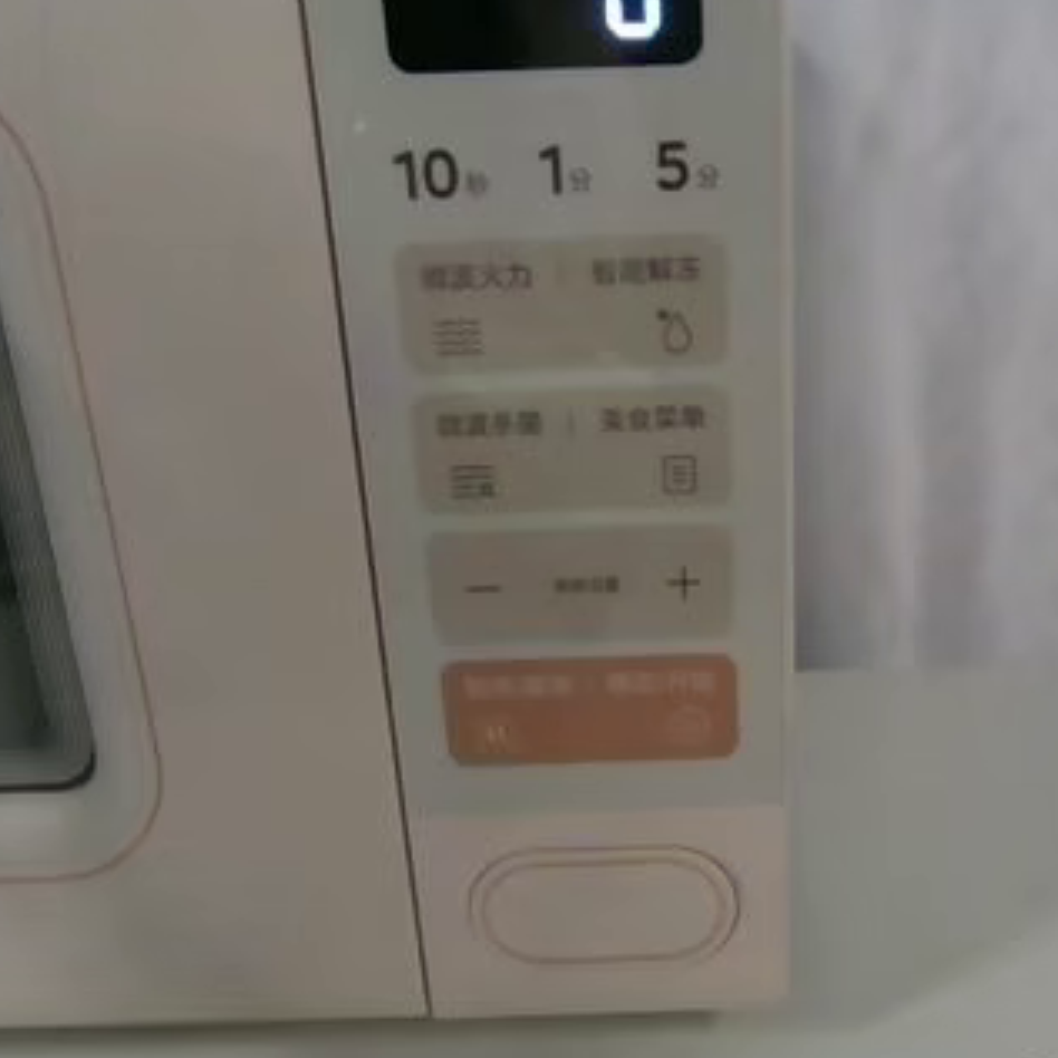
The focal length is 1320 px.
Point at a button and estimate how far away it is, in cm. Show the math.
Position in the image: (604, 905)
Opposite edges: (473, 912), (737, 900)
Size in the image = √((737 - 473)² + (912 - 900)²) = 264 px
Actual size ≈ 5.6 cm
Depth = focal length · actual size / size in the image = 1320 · 5.6 / 264 = 28.0 cm
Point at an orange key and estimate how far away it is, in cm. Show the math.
Position in the image: (604, 711)
Opposite edges: (447, 714), (738, 706)
Size in the image = √((738 - 447)² + (714 - 706)²) = 291 px
Actual size ≈ 5.8 cm
Depth = focal length · actual size / size in the image = 1320 · 5.8 / 291 = 26.3 cm
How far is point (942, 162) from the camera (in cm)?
50.9
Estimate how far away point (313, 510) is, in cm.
24.6
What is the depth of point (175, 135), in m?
0.221
